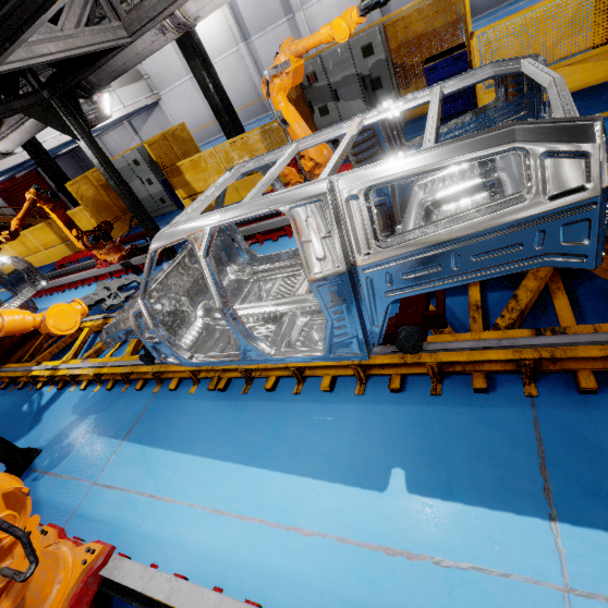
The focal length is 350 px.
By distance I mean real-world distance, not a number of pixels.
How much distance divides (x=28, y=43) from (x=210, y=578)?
4933mm

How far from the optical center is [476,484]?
7.22 feet

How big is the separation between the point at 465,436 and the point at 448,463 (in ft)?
0.78

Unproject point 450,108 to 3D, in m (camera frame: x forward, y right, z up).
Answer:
(7.35, 3.12, 4.15)

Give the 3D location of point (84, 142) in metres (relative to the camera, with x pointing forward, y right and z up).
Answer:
(5.53, -3.46, 2.55)

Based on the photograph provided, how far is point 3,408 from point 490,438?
7.29m

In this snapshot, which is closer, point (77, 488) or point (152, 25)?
point (77, 488)

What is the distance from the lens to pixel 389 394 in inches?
117

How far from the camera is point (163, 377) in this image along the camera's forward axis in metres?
4.46

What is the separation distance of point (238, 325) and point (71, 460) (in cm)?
296

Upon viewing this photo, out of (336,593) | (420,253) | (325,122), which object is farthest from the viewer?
(325,122)

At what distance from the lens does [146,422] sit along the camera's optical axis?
13.3ft

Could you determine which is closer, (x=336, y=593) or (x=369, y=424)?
(x=336, y=593)

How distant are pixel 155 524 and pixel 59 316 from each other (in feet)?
6.20

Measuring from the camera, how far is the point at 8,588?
6.88ft

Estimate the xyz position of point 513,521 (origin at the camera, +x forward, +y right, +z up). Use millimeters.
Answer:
(1987, 1203, -1244)

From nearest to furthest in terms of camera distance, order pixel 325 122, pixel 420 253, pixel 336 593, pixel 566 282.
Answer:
1. pixel 420 253
2. pixel 336 593
3. pixel 566 282
4. pixel 325 122

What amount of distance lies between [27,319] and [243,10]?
2500 centimetres

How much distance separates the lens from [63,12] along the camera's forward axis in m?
3.68

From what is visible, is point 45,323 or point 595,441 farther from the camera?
point 45,323

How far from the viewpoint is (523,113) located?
2.80 metres

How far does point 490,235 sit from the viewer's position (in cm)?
174

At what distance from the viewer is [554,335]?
251 centimetres
